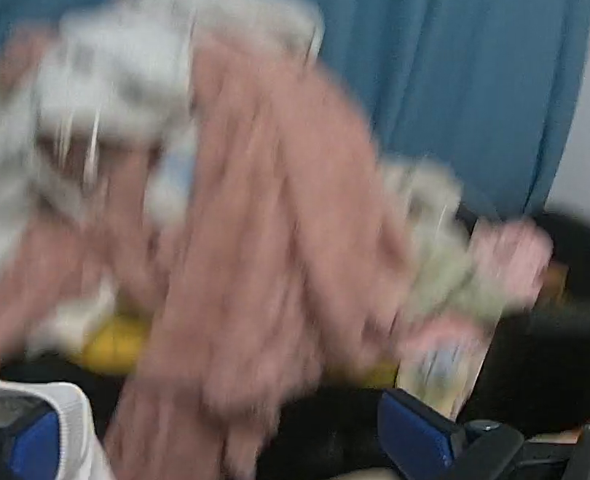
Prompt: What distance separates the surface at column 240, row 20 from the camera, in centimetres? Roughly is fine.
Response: around 89cm

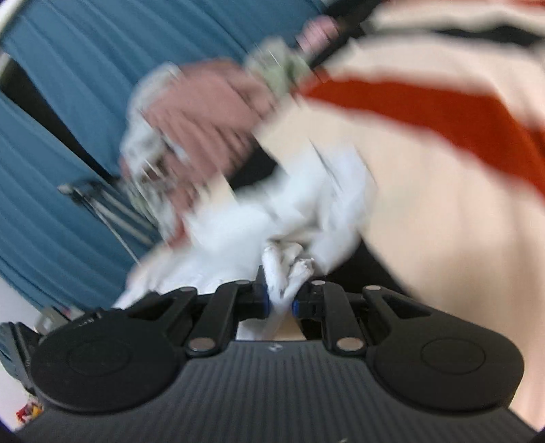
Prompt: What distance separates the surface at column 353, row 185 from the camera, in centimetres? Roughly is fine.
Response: around 23cm

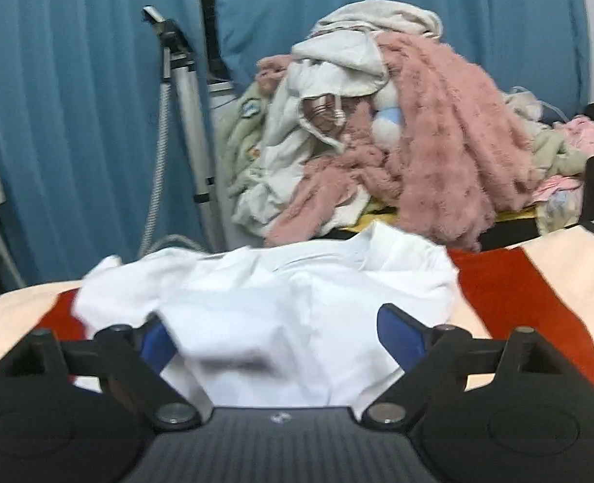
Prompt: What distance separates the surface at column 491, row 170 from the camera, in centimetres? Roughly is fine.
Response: around 75cm

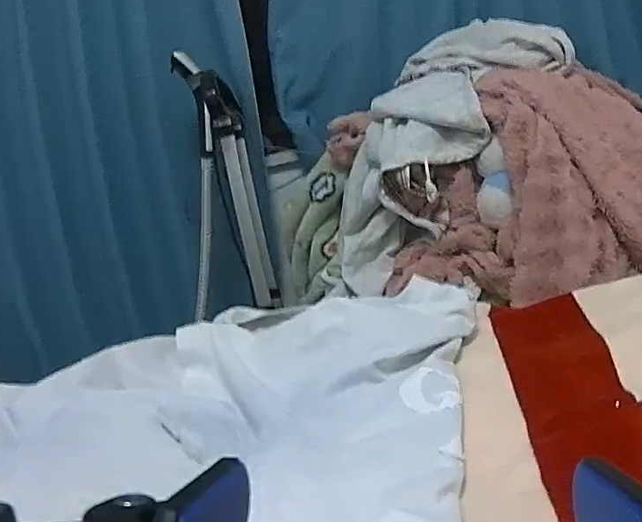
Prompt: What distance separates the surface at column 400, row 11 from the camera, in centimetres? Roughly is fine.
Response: around 160cm

